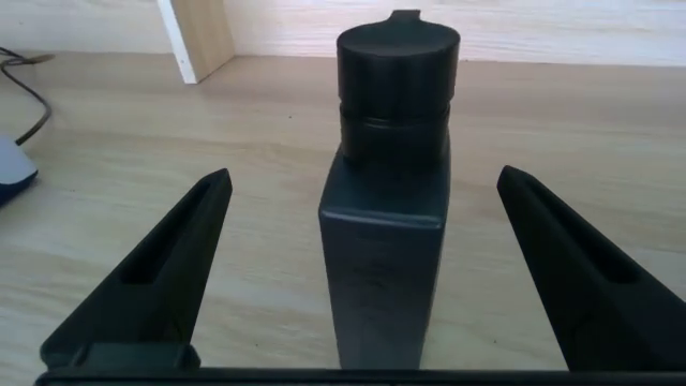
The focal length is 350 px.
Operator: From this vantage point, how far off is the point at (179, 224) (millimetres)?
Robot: It's about 94 mm away.
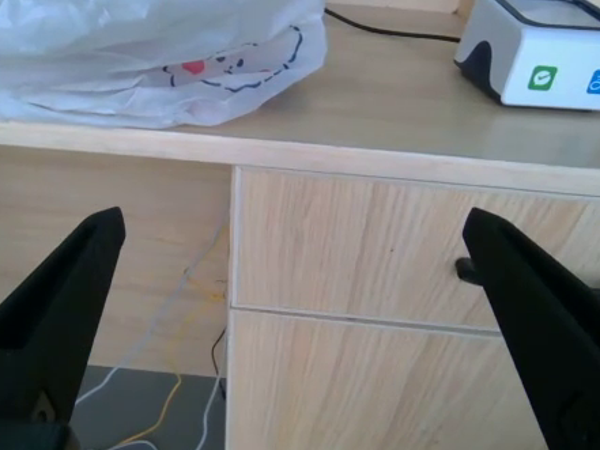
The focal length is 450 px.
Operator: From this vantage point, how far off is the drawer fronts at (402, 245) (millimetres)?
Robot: It's about 303 mm away.
